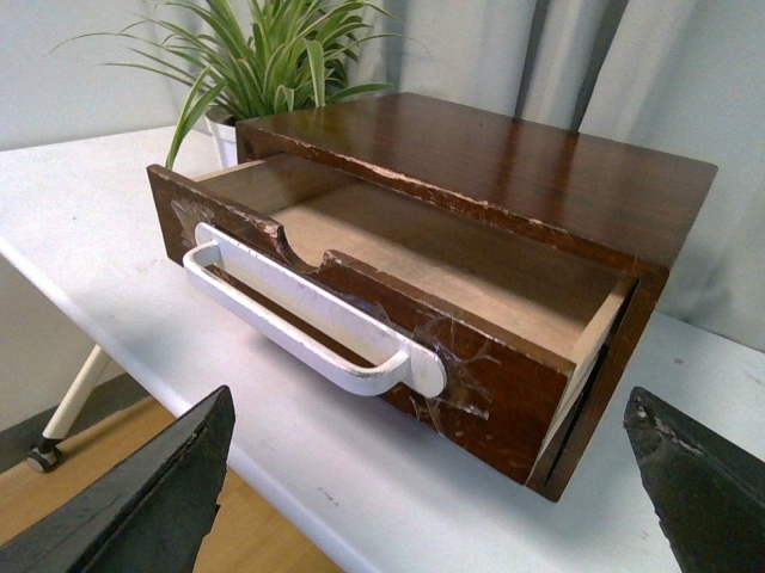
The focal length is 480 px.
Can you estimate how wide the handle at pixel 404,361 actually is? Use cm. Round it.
Looks like 4 centimetres.
